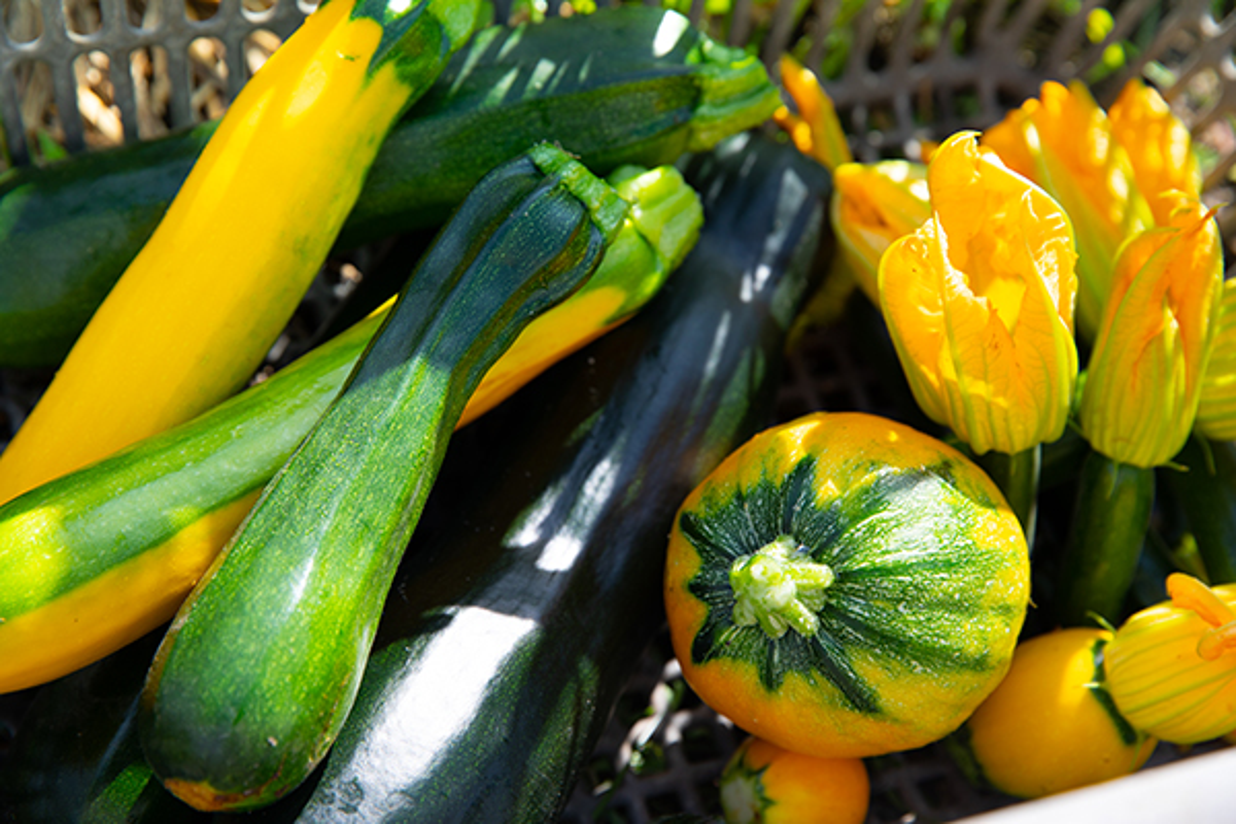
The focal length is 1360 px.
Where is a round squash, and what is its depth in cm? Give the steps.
Position in the image: (847, 586)
Edge pixels: (666, 590), (1028, 581)
Span in the image = sqrt((1028 - 666)**2 + (590 - 581)**2) = 362 px
True span ~ 9.4 cm
Distance = focal length * true span / span in the image = 1360 * 9.4 / 362 = 35.3 cm
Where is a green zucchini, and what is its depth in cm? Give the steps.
Position in the image: (355, 497)
Edge pixels: (176, 794), (565, 157)
Span in the image = sqrt((565 - 176)**2 + (794 - 157)**2) = 746 px
True span ~ 17.4 cm
Distance = focal length * true span / span in the image = 1360 * 17.4 / 746 = 31.7 cm
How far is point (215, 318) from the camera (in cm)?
36.5
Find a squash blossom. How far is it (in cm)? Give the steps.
Position in the image: (987, 301)
Edge pixels: (967, 132), (1004, 450)
Span in the image = sqrt((1004 - 967)**2 + (450 - 132)**2) = 320 px
True span ~ 8.5 cm
Distance = focal length * true span / span in the image = 1360 * 8.5 / 320 = 36.1 cm
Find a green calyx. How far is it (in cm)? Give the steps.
Position in the image: (779, 590)
Edge pixels: (730, 579), (822, 598)
Span in the image = sqrt((822 - 730)**2 + (598 - 579)**2) = 94 px
True span ~ 2.3 cm
Distance = focal length * true span / span in the image = 1360 * 2.3 / 94 = 33.3 cm
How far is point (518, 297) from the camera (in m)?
0.35
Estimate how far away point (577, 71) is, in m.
0.41
